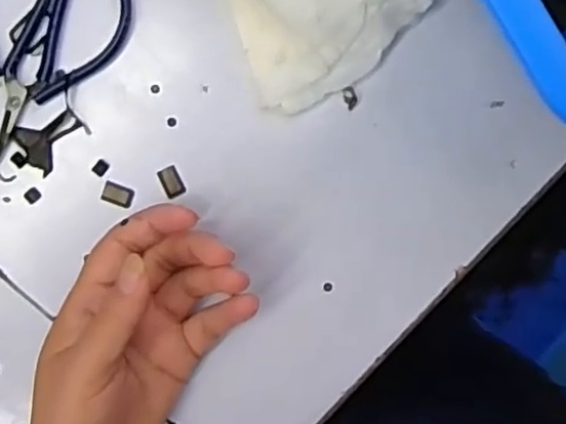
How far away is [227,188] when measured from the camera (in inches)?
14.85

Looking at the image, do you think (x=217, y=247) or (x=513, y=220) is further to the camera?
(x=513, y=220)

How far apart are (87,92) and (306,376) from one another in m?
0.20

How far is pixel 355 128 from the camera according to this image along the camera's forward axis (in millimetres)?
376

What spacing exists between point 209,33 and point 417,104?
11.8cm

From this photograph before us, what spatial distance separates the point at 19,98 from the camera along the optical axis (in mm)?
365

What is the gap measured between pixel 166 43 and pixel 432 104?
0.482 feet

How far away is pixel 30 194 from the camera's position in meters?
0.37

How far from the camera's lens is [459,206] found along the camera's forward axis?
38.5 centimetres

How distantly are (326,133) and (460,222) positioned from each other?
9.0 cm

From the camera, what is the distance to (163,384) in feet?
1.20

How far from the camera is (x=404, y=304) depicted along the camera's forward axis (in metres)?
0.39

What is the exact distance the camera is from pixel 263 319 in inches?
15.21

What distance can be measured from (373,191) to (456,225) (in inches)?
1.99

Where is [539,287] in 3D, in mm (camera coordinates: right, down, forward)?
(412, 121, 1111)

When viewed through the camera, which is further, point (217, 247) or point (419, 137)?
point (419, 137)

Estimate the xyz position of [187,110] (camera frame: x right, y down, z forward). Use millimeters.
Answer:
(-52, -55, 375)

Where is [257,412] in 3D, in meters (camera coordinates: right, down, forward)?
(-0.014, 0.113, 0.392)

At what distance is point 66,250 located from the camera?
0.38 metres

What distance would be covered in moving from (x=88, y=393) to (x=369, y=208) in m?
0.17

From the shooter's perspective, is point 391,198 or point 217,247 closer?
point 217,247
